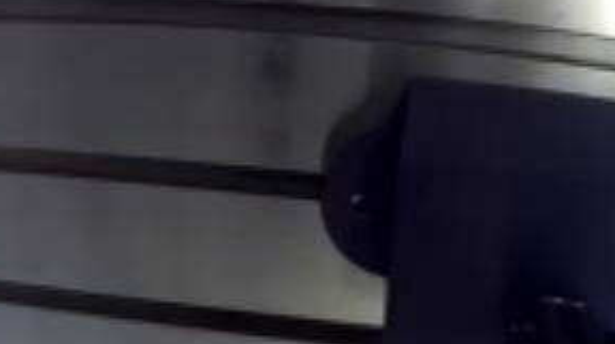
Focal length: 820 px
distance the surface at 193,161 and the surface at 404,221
9.9 cm
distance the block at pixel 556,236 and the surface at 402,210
3.3 cm
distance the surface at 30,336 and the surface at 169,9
12.9 cm
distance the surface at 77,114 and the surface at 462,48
11.8 cm
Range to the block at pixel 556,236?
16.4 cm
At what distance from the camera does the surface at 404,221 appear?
16.7 cm
